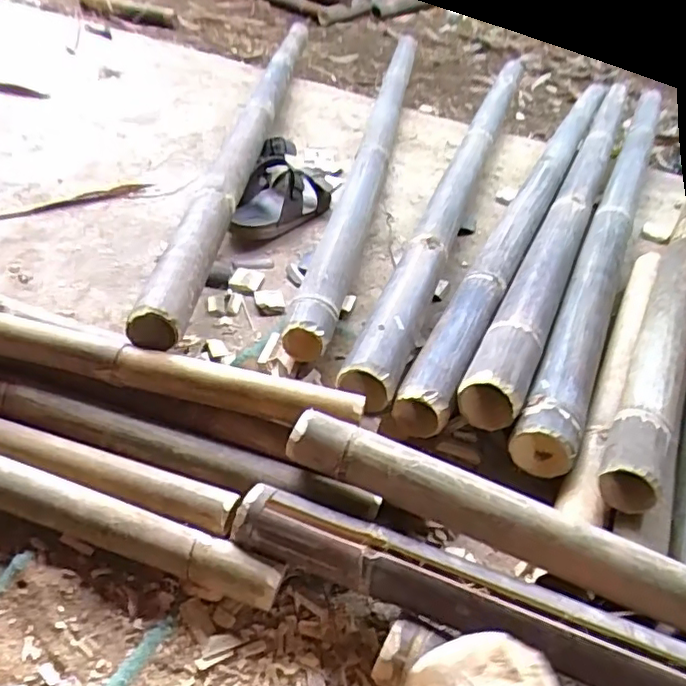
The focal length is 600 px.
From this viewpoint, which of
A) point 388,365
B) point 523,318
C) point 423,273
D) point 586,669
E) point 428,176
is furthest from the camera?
point 428,176

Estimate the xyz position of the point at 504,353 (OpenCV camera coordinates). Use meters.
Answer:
(0.179, 0.012, 0.665)

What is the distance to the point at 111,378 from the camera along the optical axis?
610 mm

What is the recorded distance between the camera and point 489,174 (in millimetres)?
1219

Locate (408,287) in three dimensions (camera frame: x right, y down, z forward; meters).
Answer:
(0.084, -0.071, 0.771)

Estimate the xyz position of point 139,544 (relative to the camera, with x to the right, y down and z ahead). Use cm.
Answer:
(-17.9, 17.7, 52.8)

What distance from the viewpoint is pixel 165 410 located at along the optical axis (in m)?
0.623

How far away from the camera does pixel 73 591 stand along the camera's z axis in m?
0.518

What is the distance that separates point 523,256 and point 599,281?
0.379 feet

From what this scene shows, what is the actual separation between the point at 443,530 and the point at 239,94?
3.884 feet

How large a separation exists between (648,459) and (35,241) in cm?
84.6

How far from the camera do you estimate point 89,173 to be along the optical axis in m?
1.040

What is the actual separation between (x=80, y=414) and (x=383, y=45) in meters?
2.096

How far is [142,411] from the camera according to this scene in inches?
24.72

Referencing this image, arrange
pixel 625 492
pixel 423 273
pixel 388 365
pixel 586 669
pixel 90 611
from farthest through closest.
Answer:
pixel 423 273
pixel 388 365
pixel 625 492
pixel 90 611
pixel 586 669

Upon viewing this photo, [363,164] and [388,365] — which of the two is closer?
[388,365]

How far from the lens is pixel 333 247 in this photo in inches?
33.58

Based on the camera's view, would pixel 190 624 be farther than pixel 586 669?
Yes

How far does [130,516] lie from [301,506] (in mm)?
153

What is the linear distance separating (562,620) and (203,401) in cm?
38.0

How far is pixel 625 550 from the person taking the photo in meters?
0.492

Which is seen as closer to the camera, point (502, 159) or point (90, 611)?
point (90, 611)

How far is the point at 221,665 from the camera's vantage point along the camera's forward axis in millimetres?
493
